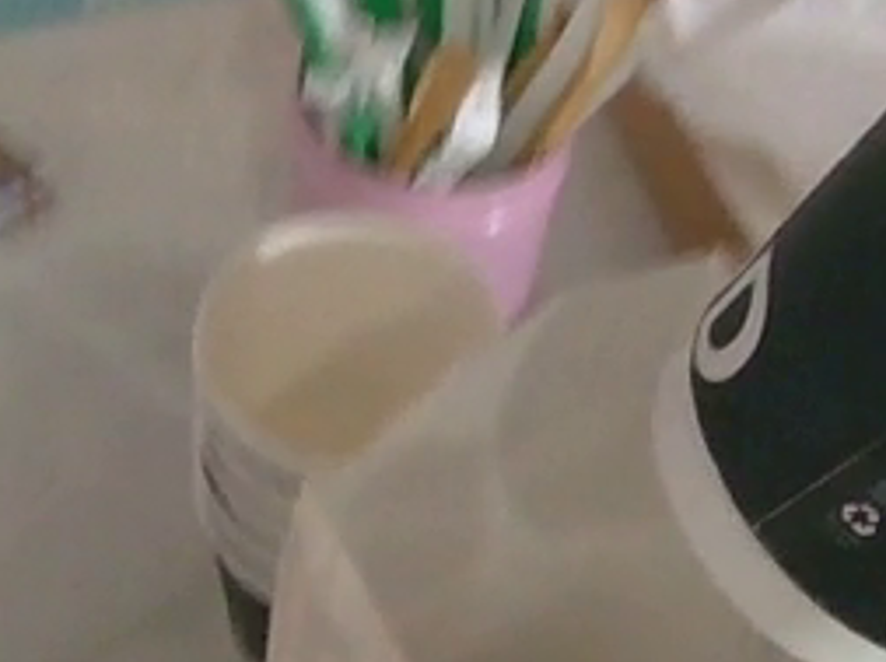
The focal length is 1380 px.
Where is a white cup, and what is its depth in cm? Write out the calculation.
Pixel: (334, 313)
Endpoints: (201, 515), (416, 225)
Apparent span = √((416 − 201)² + (515 − 225)²) = 361 px
True span ≈ 10.6 cm
Depth = focal length × true span / apparent span = 1380 × 10.6 / 361 = 40.5 cm
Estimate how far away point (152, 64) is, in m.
0.706
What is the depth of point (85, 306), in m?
0.599
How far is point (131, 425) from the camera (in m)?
0.562
